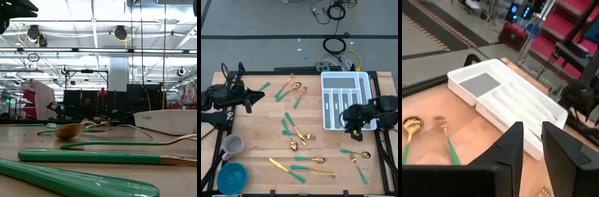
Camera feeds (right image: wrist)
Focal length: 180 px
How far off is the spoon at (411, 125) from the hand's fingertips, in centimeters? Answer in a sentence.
The straight-line distance between the gripper tips and the spoon at (411, 125) is 38.3 cm.
